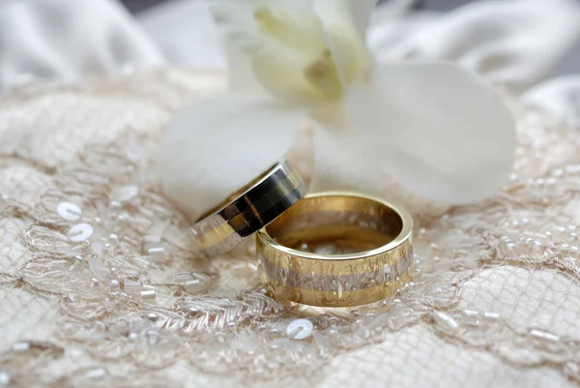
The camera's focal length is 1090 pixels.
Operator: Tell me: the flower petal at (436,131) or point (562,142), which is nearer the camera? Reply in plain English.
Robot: Of the flower petal at (436,131) and point (562,142), the one in front from the camera's view is the flower petal at (436,131).
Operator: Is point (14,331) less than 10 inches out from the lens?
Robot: Yes.
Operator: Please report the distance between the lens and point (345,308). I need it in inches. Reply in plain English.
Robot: Point (345,308) sits 6.3 inches from the camera.
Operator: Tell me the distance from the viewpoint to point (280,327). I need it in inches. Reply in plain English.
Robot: By my estimate, point (280,327) is 6.0 inches from the camera.
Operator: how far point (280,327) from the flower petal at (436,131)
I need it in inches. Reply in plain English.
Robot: The 3D distance between point (280,327) and the flower petal at (436,131) comes to 1.7 inches.
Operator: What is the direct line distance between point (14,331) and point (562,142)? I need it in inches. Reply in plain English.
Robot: Measured point to point, point (14,331) and point (562,142) are 4.2 inches apart.
